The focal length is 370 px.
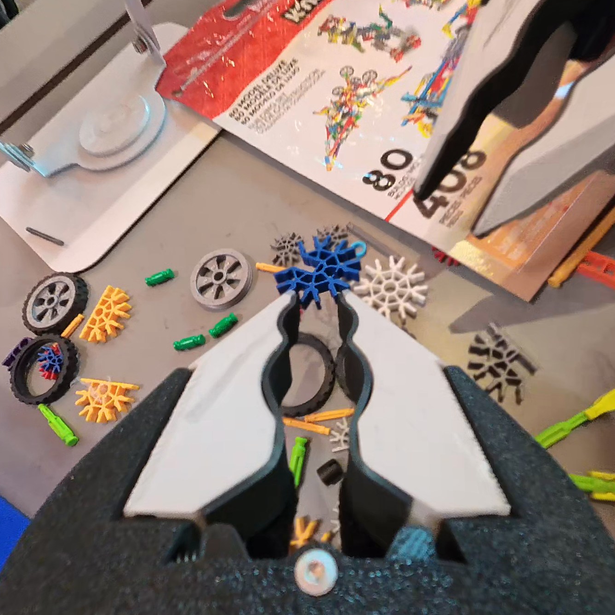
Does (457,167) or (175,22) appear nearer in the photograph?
(457,167)

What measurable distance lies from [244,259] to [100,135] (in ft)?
0.598

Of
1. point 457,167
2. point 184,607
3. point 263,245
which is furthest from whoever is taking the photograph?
point 263,245

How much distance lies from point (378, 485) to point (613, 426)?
0.462 ft

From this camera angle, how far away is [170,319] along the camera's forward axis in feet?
0.760

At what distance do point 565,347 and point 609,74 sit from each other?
106mm

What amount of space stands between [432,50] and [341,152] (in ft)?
0.318

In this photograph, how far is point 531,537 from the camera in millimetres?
55

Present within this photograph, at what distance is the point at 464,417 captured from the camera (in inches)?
3.04

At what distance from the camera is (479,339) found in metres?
0.173

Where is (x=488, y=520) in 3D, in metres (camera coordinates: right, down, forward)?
(0.030, 0.036, 0.058)

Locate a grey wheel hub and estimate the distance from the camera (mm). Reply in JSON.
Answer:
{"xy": [221, 278], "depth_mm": 232}

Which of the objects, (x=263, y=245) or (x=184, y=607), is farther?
(x=263, y=245)

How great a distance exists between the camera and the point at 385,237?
0.213m

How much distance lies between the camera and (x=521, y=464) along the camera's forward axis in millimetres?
66

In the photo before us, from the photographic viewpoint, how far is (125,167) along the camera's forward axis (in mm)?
298

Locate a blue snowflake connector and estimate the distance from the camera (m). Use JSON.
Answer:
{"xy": [320, 271], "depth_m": 0.157}

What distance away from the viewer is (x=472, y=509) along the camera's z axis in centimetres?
5.9

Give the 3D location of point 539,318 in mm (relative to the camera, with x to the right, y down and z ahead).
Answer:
(110, 6, 171)
